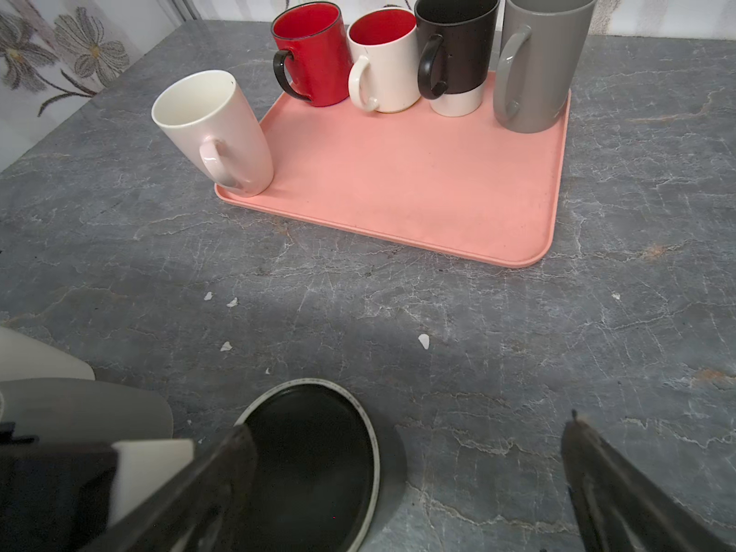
(1) Suppose the grey mug at pixel [543, 25] is dragged straight away from the white mug at pixel [187, 112]. Which way does it move in the camera's view, left or right?
Solution: right
(2) A person stands across from the camera looking straight at it. To that person, is the grey mug at pixel [543, 25] on the left or right side of the thick white loop handle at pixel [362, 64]?
Solution: left
(3) Suppose you stand behind the camera facing the same way. Which shoulder, right or left, is the white mug at pixel [187, 112] farther from?
Solution: right
